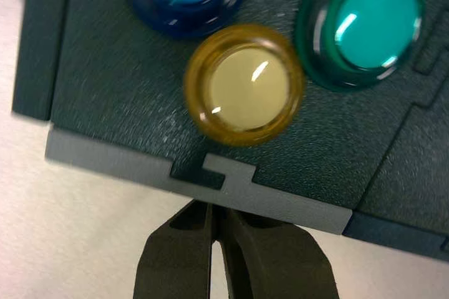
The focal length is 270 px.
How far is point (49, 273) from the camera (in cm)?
19.1
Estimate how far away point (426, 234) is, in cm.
9.0
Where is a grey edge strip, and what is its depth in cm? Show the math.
Location: (120, 162)
Opposite edges: (48, 135), (352, 215)
Span in pixels = sqrt((352 - 48)**2 + (215 - 135)**2) = 314 px
Real span ~ 9.9 cm
Distance from the camera = focal length * real span / span in pixels = 270 * 9.9 / 314 = 8.5 cm
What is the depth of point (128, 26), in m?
0.072
